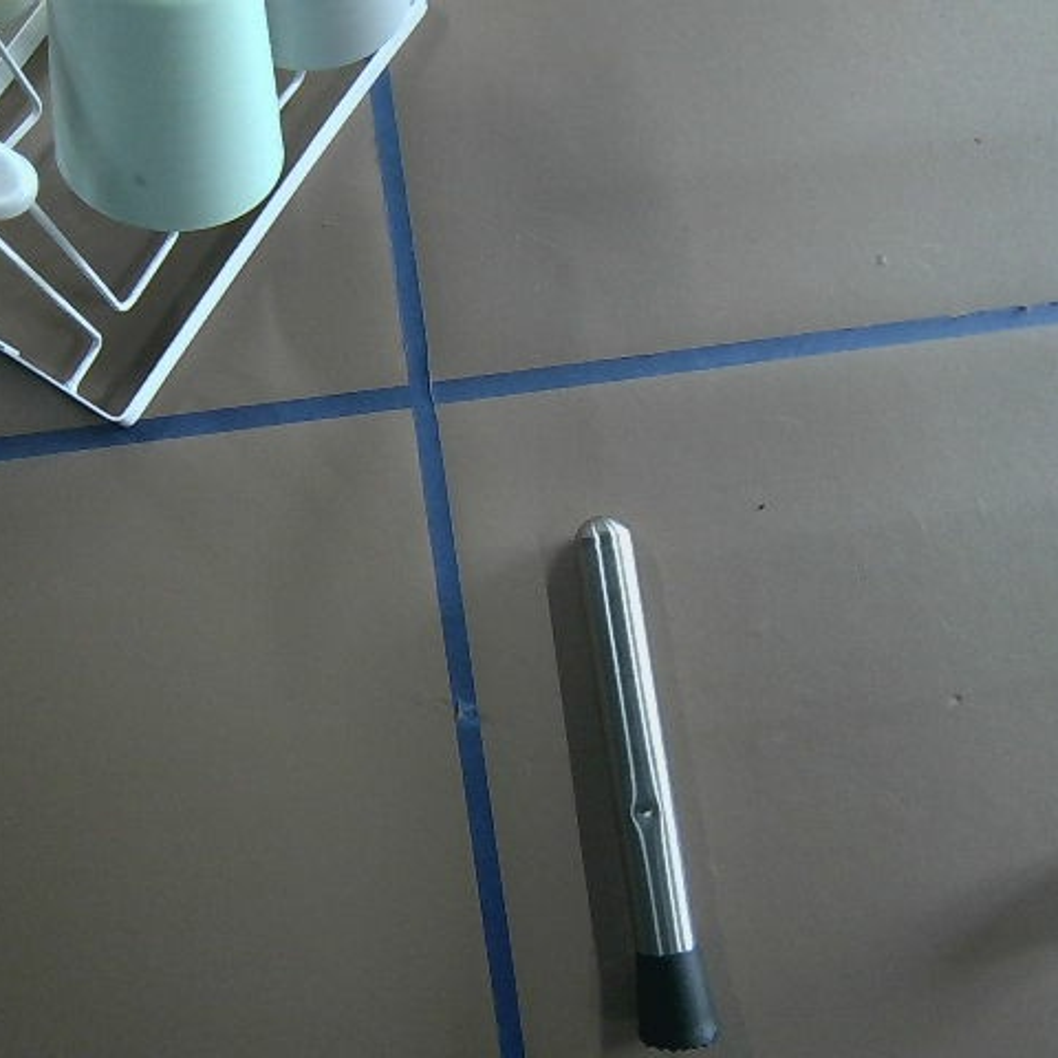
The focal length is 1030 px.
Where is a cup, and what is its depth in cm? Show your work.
Pixel: (168, 144)
Edges: (54, 115), (278, 115)
Apparent size = 278 - 54 = 224 px
Actual size ≈ 6.9 cm
Depth = focal length · actual size / apparent size = 1030 · 6.9 / 224 = 31.7 cm
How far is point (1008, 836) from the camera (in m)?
0.43
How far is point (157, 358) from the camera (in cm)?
42.6
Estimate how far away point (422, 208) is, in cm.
43.8
